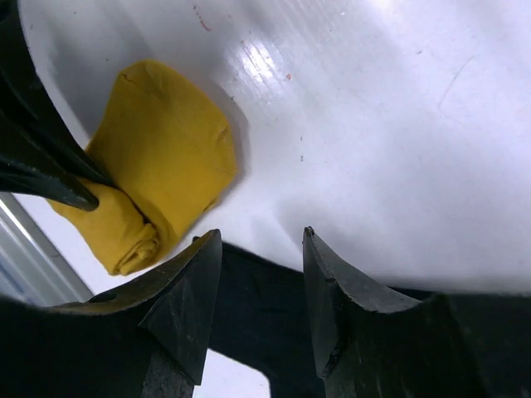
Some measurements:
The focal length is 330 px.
(1) Gripper pointing at the partly mustard-yellow sock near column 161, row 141 with under 0.03 metres of offset from its axis? Answer yes or no.
Solution: no
(2) would 0.04 metres of forward travel leave the gripper short of the partly mustard-yellow sock
Answer yes or no.
Solution: yes
